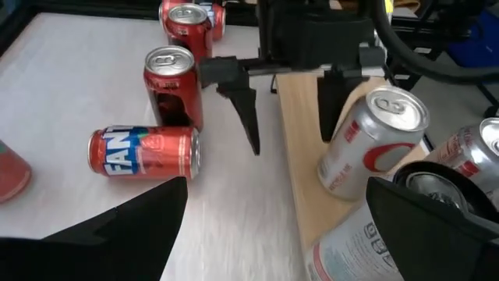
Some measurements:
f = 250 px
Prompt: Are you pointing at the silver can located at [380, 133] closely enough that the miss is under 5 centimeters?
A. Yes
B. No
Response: B

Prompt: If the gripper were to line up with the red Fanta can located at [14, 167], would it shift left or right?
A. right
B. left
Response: B

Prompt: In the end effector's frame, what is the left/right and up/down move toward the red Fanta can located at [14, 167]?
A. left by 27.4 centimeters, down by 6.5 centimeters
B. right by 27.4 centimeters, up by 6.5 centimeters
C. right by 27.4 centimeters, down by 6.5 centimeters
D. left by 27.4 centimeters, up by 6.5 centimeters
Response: A

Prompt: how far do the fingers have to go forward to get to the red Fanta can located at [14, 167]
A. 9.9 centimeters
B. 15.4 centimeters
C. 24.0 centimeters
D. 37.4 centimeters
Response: B

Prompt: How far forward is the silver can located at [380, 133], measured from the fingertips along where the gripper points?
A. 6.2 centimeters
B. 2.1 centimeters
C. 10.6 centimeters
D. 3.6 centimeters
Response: C

